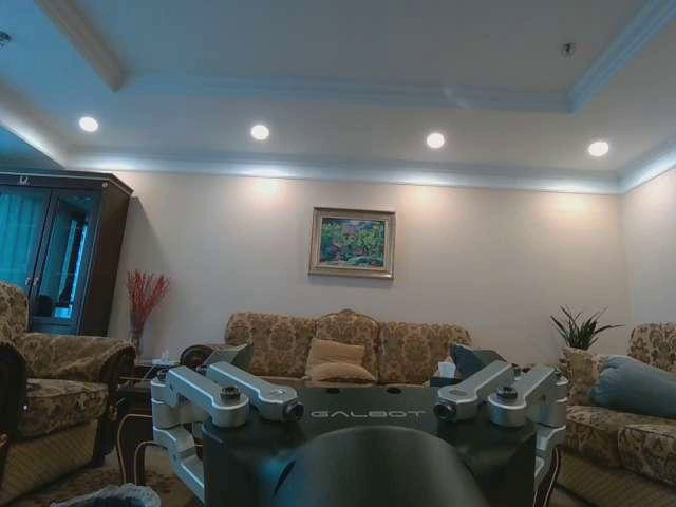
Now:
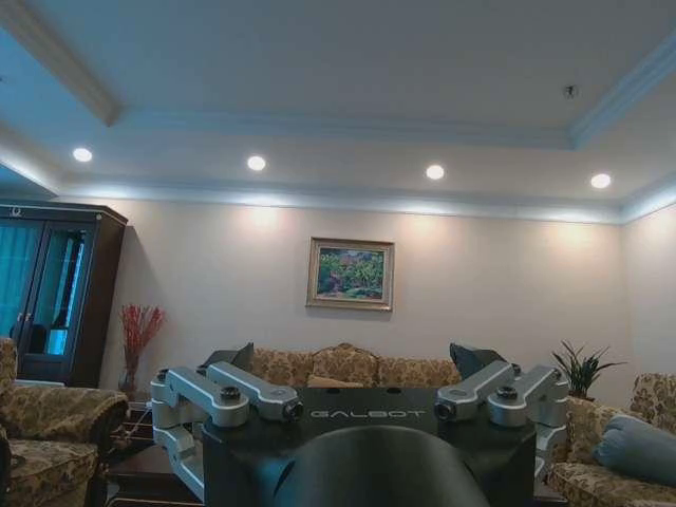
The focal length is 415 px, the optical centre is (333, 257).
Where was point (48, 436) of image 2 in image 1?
[59, 376]
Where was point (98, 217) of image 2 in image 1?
[104, 184]
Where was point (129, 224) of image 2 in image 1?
[134, 195]
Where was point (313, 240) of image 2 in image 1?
[315, 210]
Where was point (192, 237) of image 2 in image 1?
[196, 207]
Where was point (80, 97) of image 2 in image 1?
[88, 58]
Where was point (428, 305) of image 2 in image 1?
[429, 273]
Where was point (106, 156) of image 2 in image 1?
[112, 125]
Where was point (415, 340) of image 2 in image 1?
[416, 307]
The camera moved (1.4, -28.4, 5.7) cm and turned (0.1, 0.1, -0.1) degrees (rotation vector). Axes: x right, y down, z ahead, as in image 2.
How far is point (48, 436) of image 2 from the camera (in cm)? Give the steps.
Match in image 1: (59, 376)
Lens distortion: small
Without the rotation = (59, 376) rotated by (-0.1, -0.1, 0.1) degrees = (58, 376)
Shift in y = 376 − 436 = -60 px
Pixels from centre = 376 − 257 = 119 px
Depth = (focal length × move down − pixels from centre × move ahead) / shift = (415 × (-28.4) − 119 × 5.7) / (-60) = (-11786 − 678.3) / (-60) = -12464.3 / (-60) = 207.7 cm
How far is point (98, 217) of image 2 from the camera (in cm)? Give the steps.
Match in image 1: (104, 184)
Lens distortion: small
Without the rotation = (104, 184) rotated by (-0.1, -0.1, 0.1) degrees = (103, 184)
Shift in y = 184 − 217 = -33 px
Pixels from centre = 184 − 257 = -73 px
Depth = (focal length × move down − pixels from centre × move ahead) / shift = (415 × (-28.4) − (-73) × 5.7) / (-33) = (-11786 − (-416.1)) / (-33) = -11369.9 / (-33) = 344.5 cm
